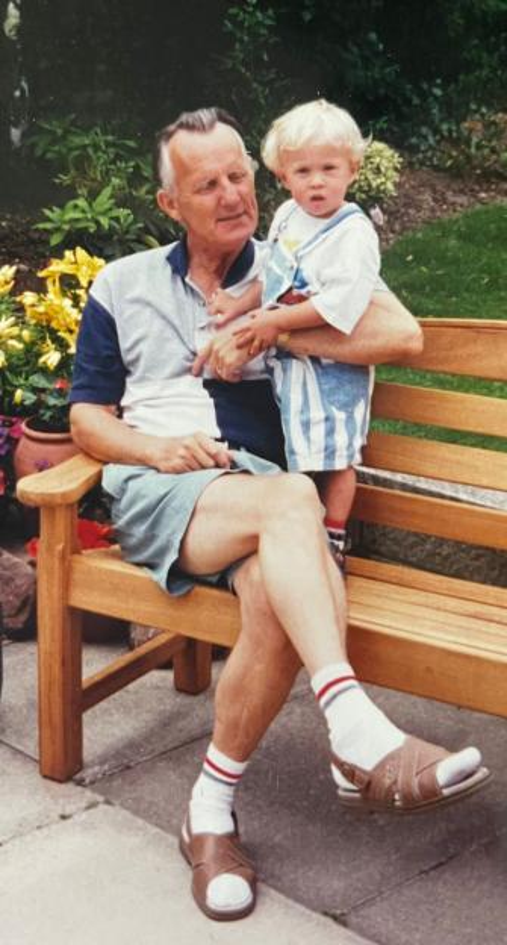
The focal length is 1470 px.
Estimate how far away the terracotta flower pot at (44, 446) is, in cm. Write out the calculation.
Opposite edges: (14, 450), (75, 450)
Real span ~ 18.3 cm
Span in the image = 75 - 14 = 61 px
Distance = focal length * real span / span in the image = 1470 * 18.3 / 61 = 441.0 cm
